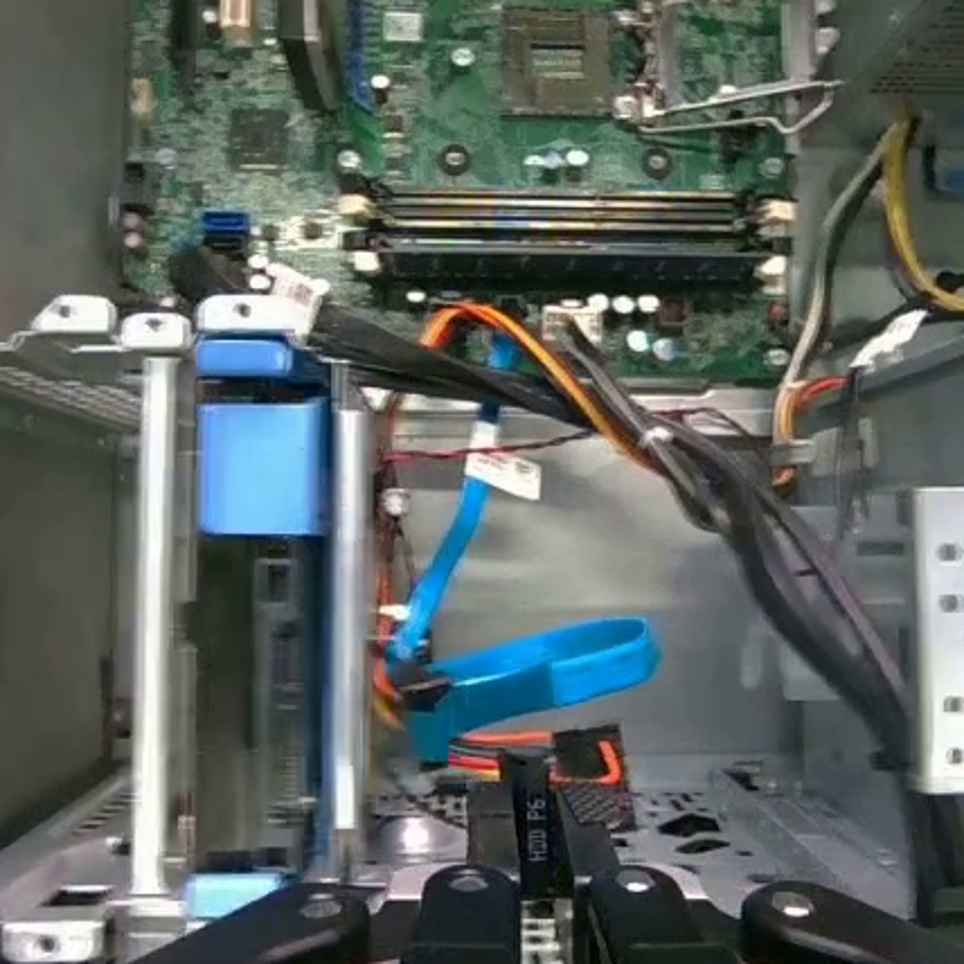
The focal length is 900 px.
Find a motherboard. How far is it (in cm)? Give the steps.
Pixel: (422, 118)
Edge pixels: (131, 113), (790, 158)
Apparent size = √((790 − 131)² + (158 − 113)²) = 661 px
Actual size ≈ 24.3 cm
Depth = focal length × actual size / apparent size = 900 × 24.3 / 661 = 33.1 cm
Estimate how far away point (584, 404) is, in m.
0.268
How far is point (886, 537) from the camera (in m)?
0.257
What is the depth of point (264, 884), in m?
0.170
